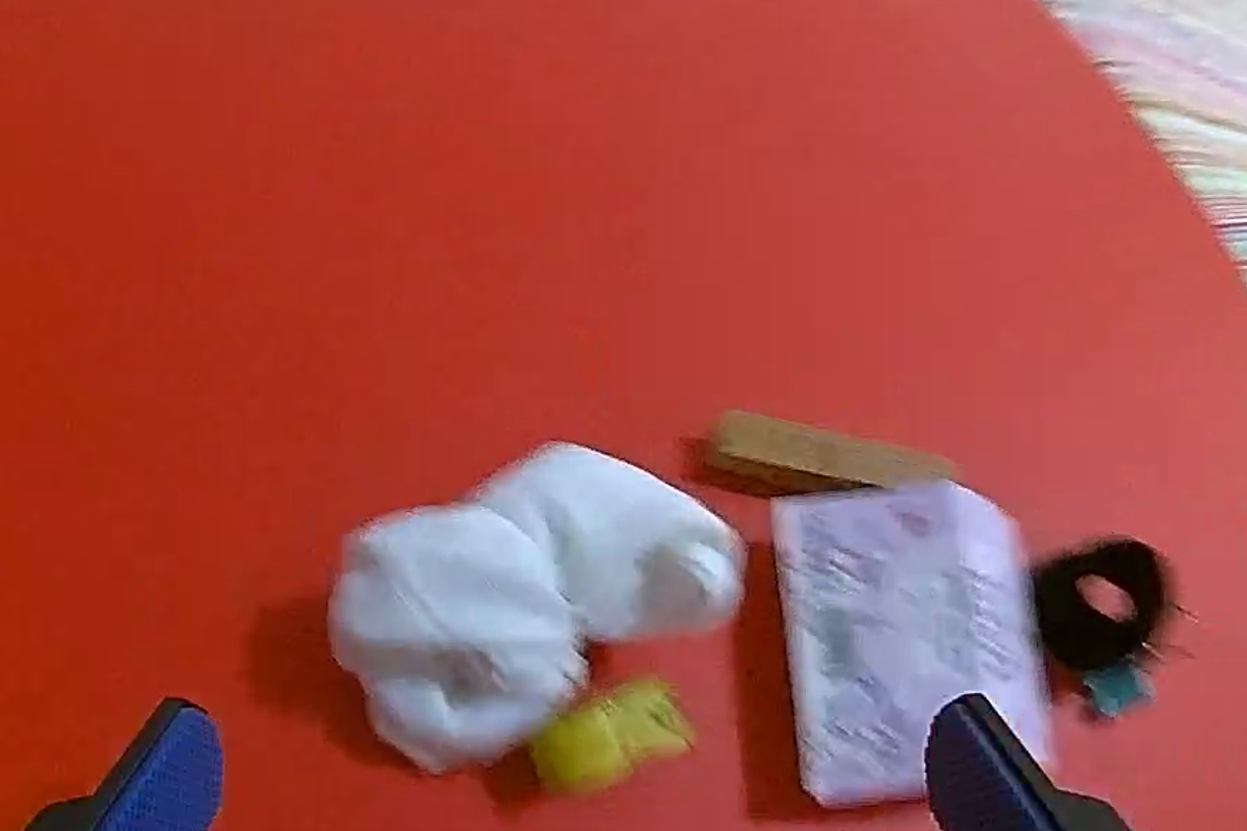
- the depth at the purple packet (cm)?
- Maybe 16.6 cm.
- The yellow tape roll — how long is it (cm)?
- Approximately 2.9 cm.
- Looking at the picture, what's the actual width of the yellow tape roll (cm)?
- Probably around 1.7 cm.
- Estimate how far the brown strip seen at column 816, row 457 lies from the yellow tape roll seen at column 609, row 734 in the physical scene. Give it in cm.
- 8.1 cm or so.
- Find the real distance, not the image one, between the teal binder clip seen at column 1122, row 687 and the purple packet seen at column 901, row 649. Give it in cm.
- I get 7.8 cm.
